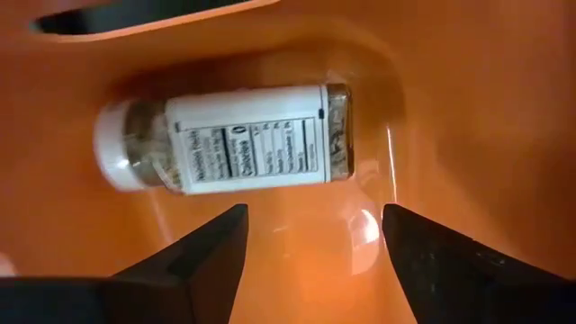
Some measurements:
| the white-capped jar above/below tool axis (wrist cam) | Up: 2.5 cm |
| the white-capped jar sideways distance from gripper | Left: 2.9 cm |
